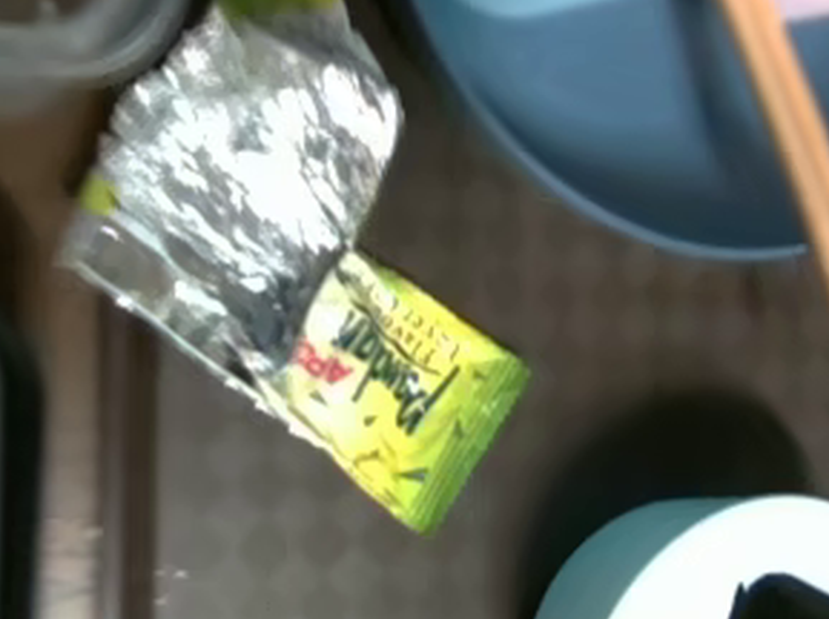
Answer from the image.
How wide is the crinkled silver foil wrapper near (x=250, y=144), so I know how far to open the claw? [mm]
Answer:
62 millimeters
What distance is the crinkled silver foil wrapper near (x=250, y=144) from the camera at? [mm]
Answer:
219 millimeters
